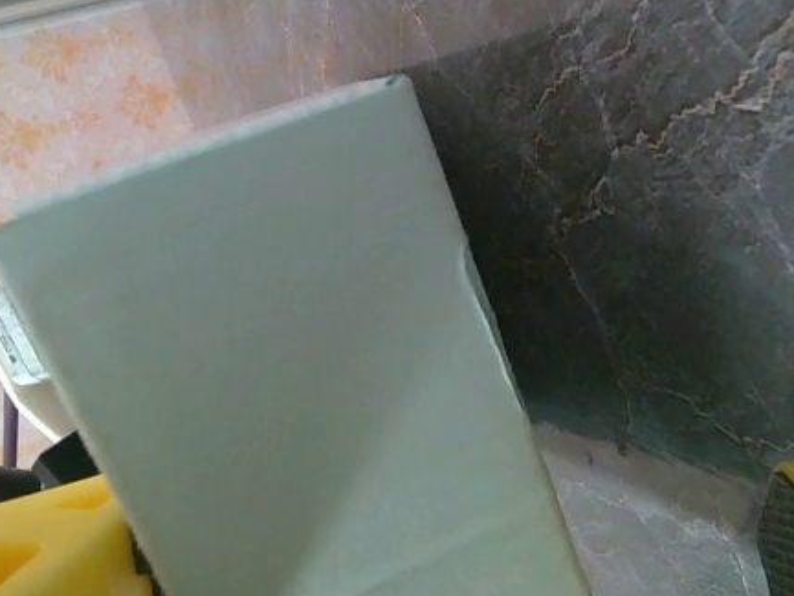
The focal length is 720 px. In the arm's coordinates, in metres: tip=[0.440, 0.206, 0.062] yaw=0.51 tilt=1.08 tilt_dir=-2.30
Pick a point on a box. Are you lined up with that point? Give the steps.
Box: at (290, 415)
Where the gripper would land if it went straight down: (726, 362)
Error right in the picture: about -0.009 m
Error up in the picture: about 0.021 m (measured parallel to the ground, though from here the point appears below the landing spot)
Picture right, in the arm's axes = (cos(yaw), sin(yaw)) = (cos(0.51), sin(0.51)) = (0.873, 0.488)
Picture up, in the arm's axes = (-sin(yaw), cos(yaw)) = (-0.488, 0.873)
Move = error right * picture right + error up * picture up = -0.009 * (0.873, 0.488) + 0.021 * (-0.488, 0.873) = (-0.018, 0.014) m
Goal = tip + move = (0.440, 0.206) + (-0.018, 0.014) = (0.422, 0.220) m
Distance to move = sqrt((-0.018)^2 + 0.014^2) = 0.023 m
Lined up (within 0.02 m)? 0.023 >= 0.02, so no
